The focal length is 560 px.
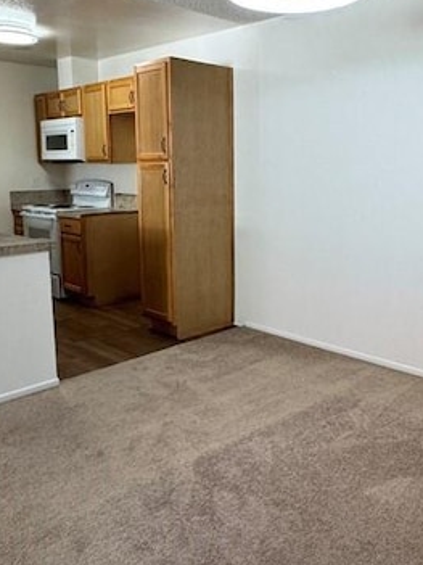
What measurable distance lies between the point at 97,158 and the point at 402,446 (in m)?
4.03

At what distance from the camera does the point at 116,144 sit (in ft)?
17.8

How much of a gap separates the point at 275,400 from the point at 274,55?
2.44m

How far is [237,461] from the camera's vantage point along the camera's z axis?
258 cm

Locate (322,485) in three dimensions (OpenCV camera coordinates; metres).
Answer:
(0.48, 0.84, 2.36)

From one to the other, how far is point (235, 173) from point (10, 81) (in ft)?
10.2

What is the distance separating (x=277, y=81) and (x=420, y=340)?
208 centimetres

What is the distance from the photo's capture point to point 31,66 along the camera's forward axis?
6137 mm

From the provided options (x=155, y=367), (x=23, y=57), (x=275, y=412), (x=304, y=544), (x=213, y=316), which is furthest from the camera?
(x=23, y=57)

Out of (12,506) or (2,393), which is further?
(2,393)

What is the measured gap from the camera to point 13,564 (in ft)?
6.62

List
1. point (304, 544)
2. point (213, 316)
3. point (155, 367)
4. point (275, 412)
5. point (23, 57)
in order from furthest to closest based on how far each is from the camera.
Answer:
1. point (23, 57)
2. point (213, 316)
3. point (155, 367)
4. point (275, 412)
5. point (304, 544)

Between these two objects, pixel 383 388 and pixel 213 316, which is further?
pixel 213 316

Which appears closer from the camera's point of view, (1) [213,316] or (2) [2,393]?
(2) [2,393]

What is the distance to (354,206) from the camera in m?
3.61

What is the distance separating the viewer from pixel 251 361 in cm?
381

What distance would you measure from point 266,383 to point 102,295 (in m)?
2.39

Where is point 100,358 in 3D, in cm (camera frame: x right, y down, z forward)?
(-74, 50, 398)

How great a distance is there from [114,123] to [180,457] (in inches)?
145

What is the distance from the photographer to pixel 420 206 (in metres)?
3.24

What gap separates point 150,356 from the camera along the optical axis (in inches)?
157

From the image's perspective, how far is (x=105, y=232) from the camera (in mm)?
5284

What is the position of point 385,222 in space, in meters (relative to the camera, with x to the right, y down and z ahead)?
(1.12, -0.39, 3.44)
